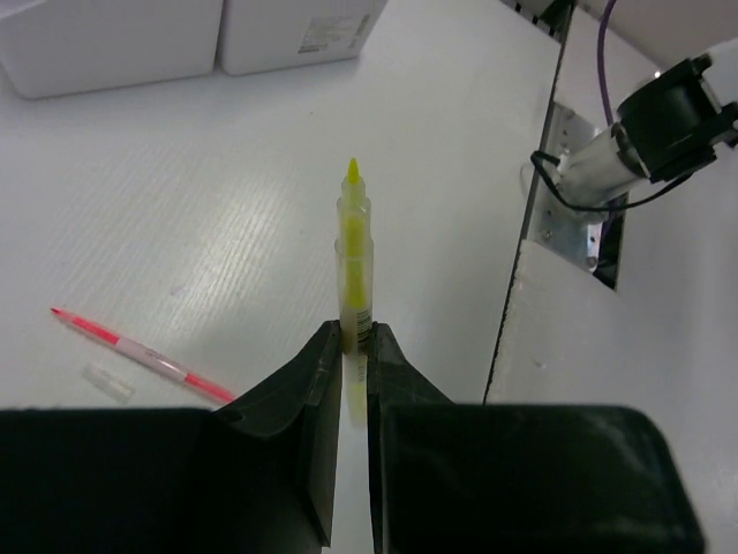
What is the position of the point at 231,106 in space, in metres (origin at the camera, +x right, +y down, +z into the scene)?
(-0.118, -0.148, 0.376)

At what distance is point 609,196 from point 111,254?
0.46 metres

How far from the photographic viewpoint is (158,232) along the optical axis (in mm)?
323

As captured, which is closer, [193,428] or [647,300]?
[193,428]

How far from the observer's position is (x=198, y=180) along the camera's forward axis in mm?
346

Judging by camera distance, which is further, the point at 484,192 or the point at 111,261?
the point at 484,192

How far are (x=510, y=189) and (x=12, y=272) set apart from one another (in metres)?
0.43

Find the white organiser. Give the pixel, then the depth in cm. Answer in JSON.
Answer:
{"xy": [117, 47], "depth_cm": 30.7}

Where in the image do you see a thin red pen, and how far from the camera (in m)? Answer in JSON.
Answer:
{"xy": [140, 352], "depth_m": 0.293}

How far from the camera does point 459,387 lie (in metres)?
0.38

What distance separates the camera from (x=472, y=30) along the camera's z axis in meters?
0.53

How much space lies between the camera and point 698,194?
604mm

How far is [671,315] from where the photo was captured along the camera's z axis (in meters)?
0.51

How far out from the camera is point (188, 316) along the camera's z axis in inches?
12.34

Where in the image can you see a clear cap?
(107, 382)

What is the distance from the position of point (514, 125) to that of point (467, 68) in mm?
83

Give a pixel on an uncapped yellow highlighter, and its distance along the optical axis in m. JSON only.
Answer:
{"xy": [354, 242], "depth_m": 0.111}

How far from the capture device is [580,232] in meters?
0.49

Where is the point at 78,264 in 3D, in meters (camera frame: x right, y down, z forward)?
(-0.195, -0.012, 0.297)

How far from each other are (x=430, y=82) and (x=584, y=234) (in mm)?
234

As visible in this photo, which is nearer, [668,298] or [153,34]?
[153,34]
